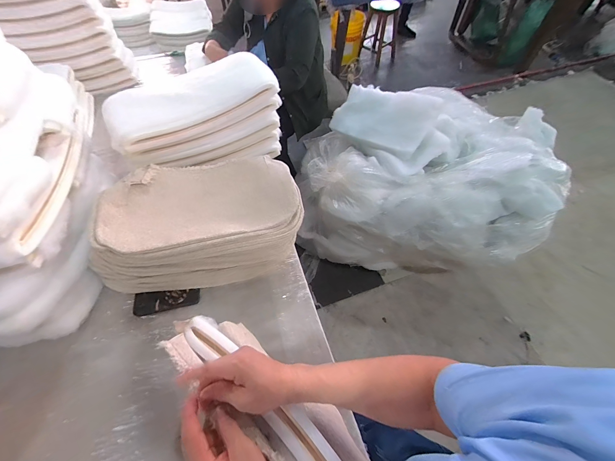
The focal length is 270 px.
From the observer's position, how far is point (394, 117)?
1.185 meters

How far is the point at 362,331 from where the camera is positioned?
4.630ft

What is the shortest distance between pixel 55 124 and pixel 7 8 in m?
0.674

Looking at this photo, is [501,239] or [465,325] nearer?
[501,239]

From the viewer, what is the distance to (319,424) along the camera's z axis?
1.432 ft

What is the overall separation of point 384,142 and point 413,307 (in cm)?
86.7

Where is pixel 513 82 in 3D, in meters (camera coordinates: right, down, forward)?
(1.604, -1.151, 2.118)

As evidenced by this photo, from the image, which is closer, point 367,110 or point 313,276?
point 367,110

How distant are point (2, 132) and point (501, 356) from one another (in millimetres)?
1867

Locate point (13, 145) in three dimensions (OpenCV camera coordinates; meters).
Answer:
(-0.528, -0.154, 0.489)

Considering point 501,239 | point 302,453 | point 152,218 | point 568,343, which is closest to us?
point 302,453

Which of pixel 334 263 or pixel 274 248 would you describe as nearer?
pixel 274 248

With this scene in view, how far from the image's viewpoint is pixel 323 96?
5.095 ft

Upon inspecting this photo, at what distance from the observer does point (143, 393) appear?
2.035ft

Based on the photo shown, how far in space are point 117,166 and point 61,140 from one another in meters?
0.425

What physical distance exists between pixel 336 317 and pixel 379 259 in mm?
382

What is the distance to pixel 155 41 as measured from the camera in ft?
6.835

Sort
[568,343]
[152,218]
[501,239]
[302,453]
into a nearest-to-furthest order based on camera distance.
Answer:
[302,453] < [152,218] < [501,239] < [568,343]

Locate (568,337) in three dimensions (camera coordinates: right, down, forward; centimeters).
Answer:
(123.8, 50.8, 129.2)

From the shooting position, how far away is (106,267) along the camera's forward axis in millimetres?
634

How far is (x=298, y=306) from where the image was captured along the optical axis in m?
0.718

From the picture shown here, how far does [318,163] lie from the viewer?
50.77 inches

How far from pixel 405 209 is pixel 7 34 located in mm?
1521
